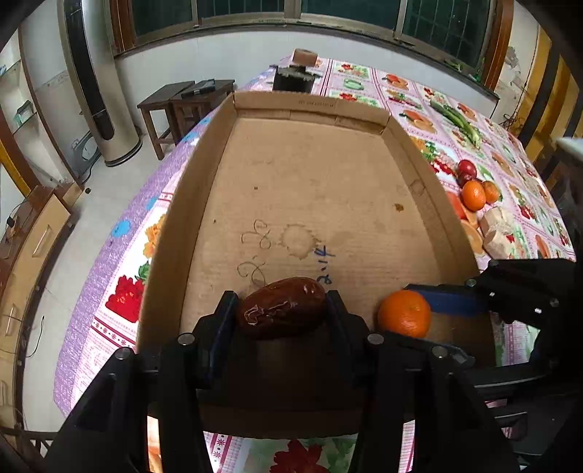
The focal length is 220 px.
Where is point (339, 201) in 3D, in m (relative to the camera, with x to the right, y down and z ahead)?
(0.049, -0.032, 0.181)

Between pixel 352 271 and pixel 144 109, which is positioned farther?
pixel 144 109

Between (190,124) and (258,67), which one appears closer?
(258,67)

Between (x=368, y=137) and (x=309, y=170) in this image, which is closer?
(x=309, y=170)

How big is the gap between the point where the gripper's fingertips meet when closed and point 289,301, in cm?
2.9

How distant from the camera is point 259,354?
4.52 inches

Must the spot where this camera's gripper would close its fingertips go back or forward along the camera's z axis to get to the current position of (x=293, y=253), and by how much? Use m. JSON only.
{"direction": "forward", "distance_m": 0.021}

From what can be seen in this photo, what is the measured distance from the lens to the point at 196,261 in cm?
14.5

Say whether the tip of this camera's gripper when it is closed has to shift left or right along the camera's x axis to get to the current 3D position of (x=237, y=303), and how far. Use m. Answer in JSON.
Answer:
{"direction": "left", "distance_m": 0.023}

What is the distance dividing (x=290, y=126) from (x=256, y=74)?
1.26 m

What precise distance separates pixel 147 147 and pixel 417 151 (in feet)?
6.23

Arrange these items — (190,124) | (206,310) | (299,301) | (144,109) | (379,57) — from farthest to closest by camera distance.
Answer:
(190,124)
(144,109)
(379,57)
(206,310)
(299,301)

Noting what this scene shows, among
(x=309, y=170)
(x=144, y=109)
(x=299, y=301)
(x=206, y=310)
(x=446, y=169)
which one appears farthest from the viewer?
(x=144, y=109)

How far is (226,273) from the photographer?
0.464 ft

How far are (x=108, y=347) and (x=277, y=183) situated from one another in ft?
0.61

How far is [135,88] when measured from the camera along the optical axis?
4.027ft

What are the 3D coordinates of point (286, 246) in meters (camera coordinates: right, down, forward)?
(0.004, 0.005, 0.154)

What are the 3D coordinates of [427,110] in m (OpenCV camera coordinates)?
(0.335, -0.295, 0.370)

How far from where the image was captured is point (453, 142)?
0.29m

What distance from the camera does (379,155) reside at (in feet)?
0.76

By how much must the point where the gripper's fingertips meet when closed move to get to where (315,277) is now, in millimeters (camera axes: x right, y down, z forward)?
(23, -10, 12)

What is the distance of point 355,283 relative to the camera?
0.14 meters

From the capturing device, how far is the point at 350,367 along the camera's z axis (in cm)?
6.8

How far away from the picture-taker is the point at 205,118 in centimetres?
26.6

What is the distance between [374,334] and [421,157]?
0.20 m

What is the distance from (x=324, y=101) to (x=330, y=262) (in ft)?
0.66

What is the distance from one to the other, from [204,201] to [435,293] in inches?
6.94
